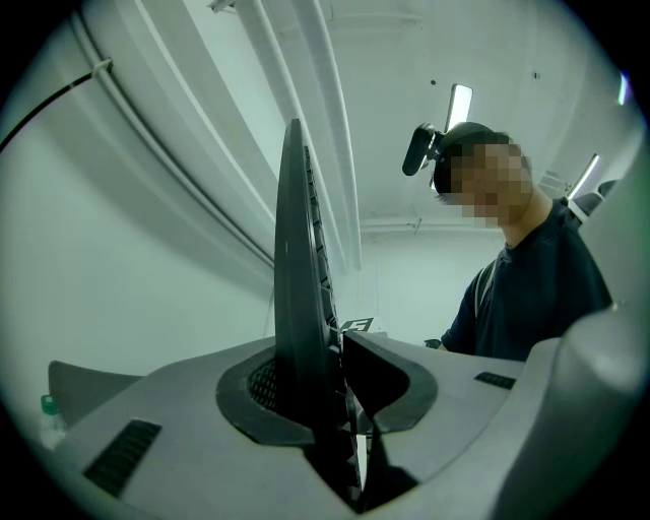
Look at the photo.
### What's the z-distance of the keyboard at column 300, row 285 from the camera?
~87 millimetres

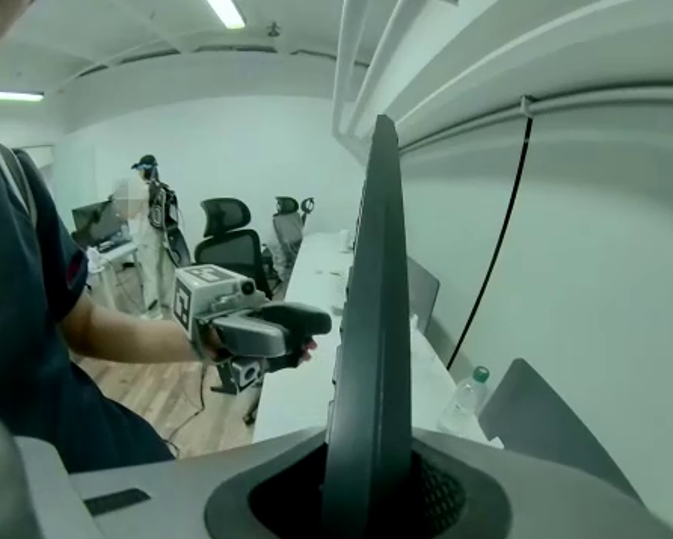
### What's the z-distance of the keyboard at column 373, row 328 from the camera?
~88 millimetres

